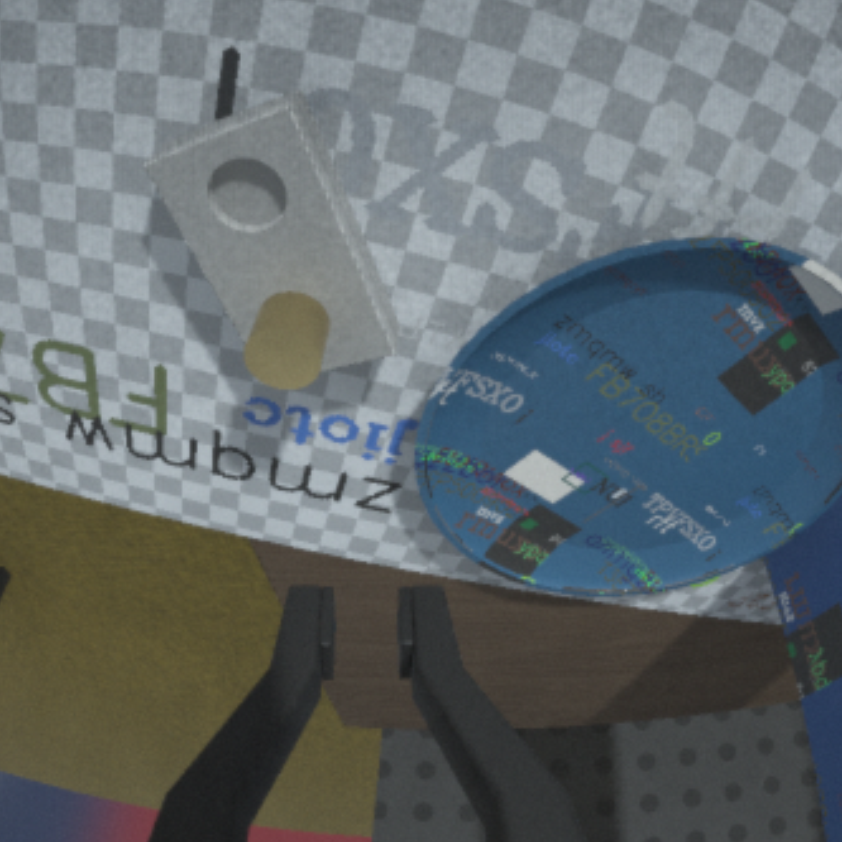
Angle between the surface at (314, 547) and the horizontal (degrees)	1
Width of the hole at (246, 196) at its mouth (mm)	17
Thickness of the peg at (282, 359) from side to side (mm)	17
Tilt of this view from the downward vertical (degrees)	44
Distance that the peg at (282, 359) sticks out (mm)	14
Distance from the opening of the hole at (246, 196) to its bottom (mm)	3
